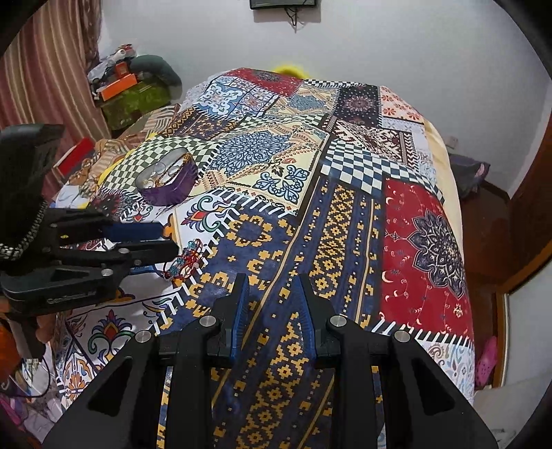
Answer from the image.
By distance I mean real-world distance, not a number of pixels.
**Question:** So how far is point (154, 185) from point (335, 188)?
**Answer:** 253 mm

**Question:** Is point (306, 220) located more distant from the camera compared to point (327, 394)?
**Answer:** yes

**Question:** How much farther from the viewer is point (424, 164) than point (335, 188)?
**Answer:** 120 mm

**Question:** the depth at point (198, 307)?
**Answer:** 142 mm

**Question:** Is point (441, 308) further back in the scene than point (154, 185)?
**Answer:** no

